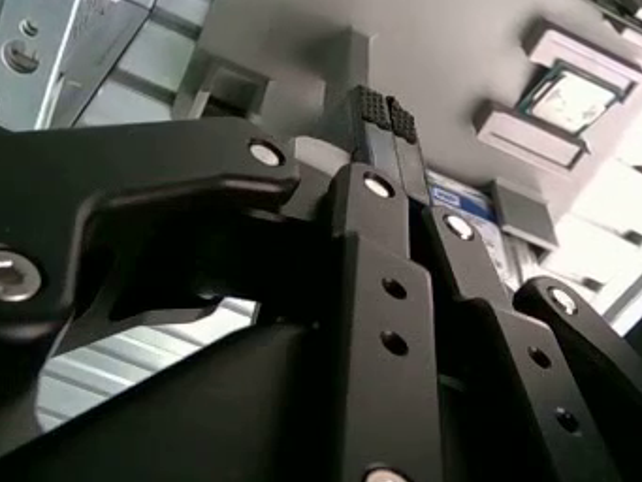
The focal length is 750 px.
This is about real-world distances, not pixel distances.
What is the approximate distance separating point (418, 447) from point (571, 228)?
1.243 ft

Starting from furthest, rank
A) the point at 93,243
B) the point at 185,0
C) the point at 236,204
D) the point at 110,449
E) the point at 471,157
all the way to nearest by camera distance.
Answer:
the point at 471,157 → the point at 185,0 → the point at 236,204 → the point at 93,243 → the point at 110,449

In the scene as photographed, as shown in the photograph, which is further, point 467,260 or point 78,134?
point 467,260

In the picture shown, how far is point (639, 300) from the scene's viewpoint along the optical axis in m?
0.45

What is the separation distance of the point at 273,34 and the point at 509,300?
26.9 cm

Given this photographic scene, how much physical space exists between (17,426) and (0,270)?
0.01 m

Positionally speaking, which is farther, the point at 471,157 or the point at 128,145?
the point at 471,157

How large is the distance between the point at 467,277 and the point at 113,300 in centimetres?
5.3

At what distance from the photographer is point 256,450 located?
0.07 meters

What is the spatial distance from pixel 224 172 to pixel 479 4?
0.27 metres

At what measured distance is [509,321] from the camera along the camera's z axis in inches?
4.03

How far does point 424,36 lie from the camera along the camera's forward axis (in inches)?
13.91

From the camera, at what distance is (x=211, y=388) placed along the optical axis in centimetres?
7.8

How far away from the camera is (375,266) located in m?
0.10

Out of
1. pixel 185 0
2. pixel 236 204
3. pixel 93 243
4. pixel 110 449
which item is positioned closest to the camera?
pixel 110 449

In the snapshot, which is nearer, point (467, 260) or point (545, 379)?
point (545, 379)

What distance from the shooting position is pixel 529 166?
15.52 inches

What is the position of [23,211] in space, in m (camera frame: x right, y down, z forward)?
(-0.032, -0.003, 0.080)

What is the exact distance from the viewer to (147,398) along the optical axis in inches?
2.90

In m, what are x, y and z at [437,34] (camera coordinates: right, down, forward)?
(0.056, -0.099, 0.352)

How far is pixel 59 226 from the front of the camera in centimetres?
8.1

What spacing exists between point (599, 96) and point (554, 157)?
40 mm

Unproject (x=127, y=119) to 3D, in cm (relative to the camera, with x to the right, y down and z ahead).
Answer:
(-10.4, -6.5, 39.8)
